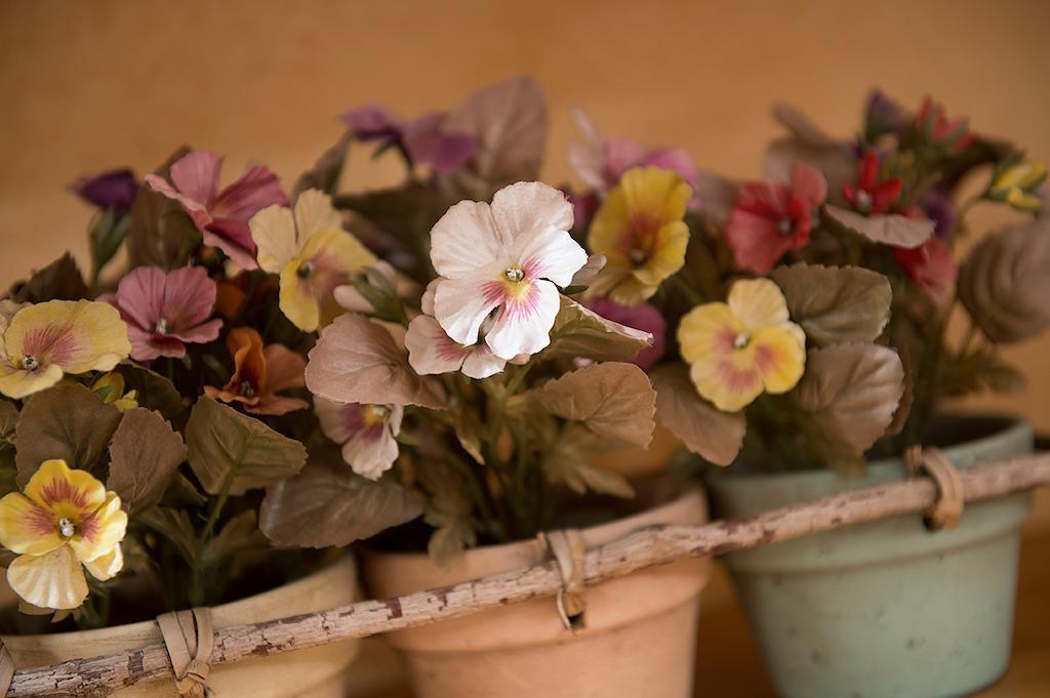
How far away from the viewer does the mint green flower pot at x=883, y=583 sit? Answer: 518mm.
How far does the leather strap tie at x=570, y=573 lie from the point of view of this shot? Answer: 464mm.
Under 1000mm from the camera, the pink flower at x=220, y=204? True or false? Answer: True.
ok so the spot at pixel x=85, y=108 and the yellow pansy flower at x=308, y=256, which one is further away from the camera in this shot Answer: The spot at pixel x=85, y=108.
What depth would a depth sensor at the camera report for the fabric artificial flower at x=505, y=268? Answer: 433mm.
What is the direct line distance between the mint green flower pot at x=883, y=583 and the fabric artificial flower at x=505, y=268? Answer: 173mm.
